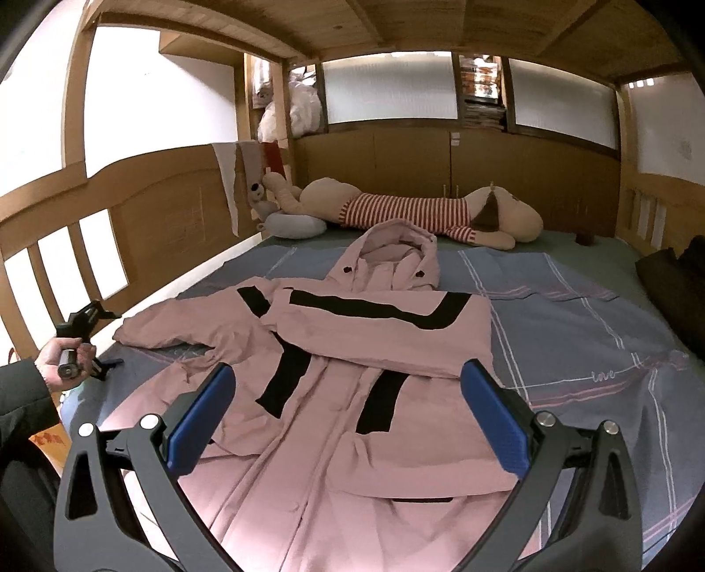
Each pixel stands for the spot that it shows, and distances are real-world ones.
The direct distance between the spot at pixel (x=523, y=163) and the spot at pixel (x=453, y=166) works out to fourteen inches.
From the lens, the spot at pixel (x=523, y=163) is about forty inches away.
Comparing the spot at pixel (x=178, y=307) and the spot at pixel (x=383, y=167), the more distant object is the spot at pixel (x=383, y=167).
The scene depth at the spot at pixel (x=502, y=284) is twenty-five inches.
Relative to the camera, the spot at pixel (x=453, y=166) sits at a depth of forty-five inches.
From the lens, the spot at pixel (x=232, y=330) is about eighteen inches away.
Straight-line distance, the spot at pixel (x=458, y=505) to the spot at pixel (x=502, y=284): twenty-three inches.
